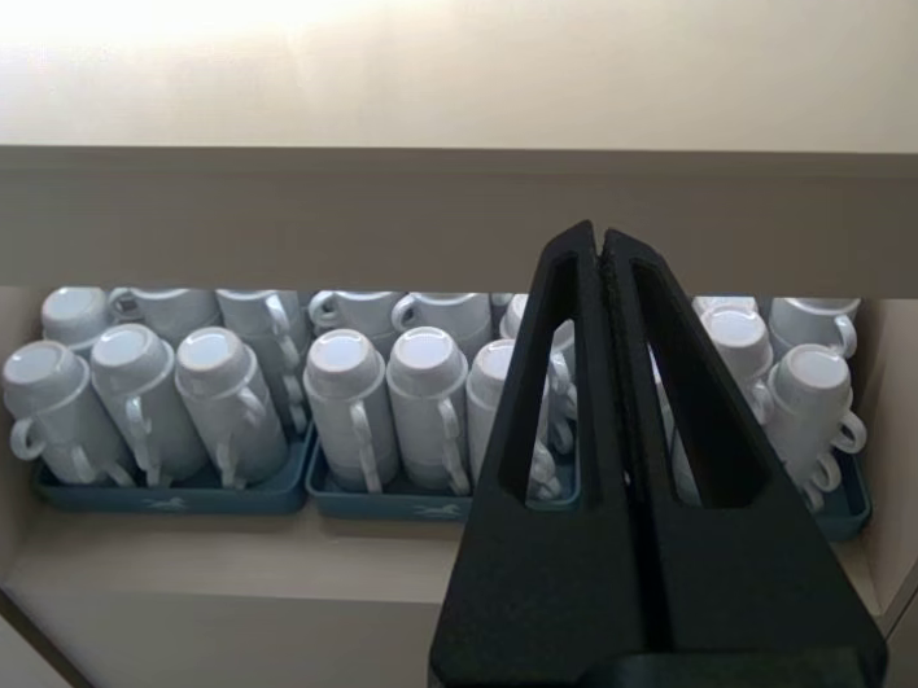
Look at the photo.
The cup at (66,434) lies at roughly 76.8 centimetres from the camera.
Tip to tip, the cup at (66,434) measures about 14.4 centimetres.
